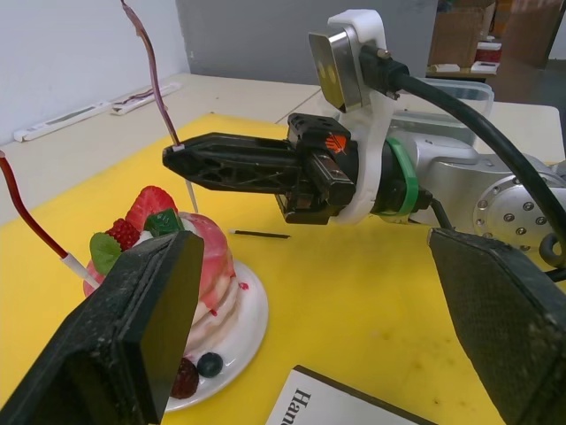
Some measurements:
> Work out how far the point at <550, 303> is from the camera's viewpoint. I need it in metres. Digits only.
0.060
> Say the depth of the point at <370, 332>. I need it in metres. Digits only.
0.223
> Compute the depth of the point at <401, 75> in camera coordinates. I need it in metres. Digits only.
0.144
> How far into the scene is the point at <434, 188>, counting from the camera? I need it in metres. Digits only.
0.211
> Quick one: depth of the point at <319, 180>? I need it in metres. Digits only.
0.182
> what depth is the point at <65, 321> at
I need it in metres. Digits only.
0.062
